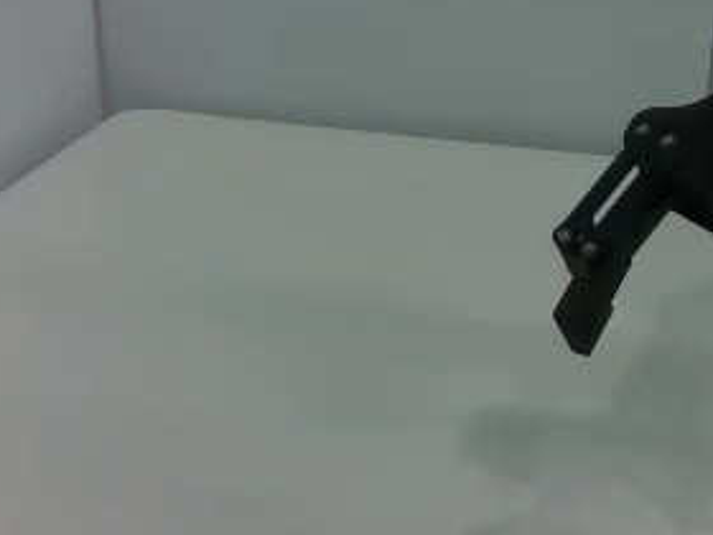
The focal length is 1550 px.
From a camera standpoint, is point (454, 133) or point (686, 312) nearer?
point (686, 312)

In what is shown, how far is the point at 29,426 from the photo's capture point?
0.627m

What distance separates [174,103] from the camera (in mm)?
991

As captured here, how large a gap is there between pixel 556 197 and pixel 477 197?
4.6cm

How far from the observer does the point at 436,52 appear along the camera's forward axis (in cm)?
93.2

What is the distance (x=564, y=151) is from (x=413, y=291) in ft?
0.743

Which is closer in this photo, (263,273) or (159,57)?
(263,273)

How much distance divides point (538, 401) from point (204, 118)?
16.01 inches

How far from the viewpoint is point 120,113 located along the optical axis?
39.20 inches

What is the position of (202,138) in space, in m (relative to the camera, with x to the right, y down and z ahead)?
(-0.094, -0.079, 0.957)

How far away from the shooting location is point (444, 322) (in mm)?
727

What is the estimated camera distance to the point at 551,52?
914 millimetres

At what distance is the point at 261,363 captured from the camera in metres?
0.684

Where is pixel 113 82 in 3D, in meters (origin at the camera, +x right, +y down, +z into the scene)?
(-0.154, -0.117, 0.996)

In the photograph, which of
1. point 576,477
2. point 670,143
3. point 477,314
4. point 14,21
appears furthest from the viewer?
point 14,21

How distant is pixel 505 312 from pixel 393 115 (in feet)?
0.829

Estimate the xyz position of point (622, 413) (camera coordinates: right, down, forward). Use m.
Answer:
(0.112, 0.062, 0.647)

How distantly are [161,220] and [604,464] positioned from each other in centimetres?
32.1

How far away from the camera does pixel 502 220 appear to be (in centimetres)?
84.9

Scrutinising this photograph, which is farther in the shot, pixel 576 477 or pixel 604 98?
pixel 604 98

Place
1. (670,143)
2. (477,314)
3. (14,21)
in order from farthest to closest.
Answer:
1. (14,21)
2. (477,314)
3. (670,143)

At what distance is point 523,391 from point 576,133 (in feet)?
1.003

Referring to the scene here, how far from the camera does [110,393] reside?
2.151ft
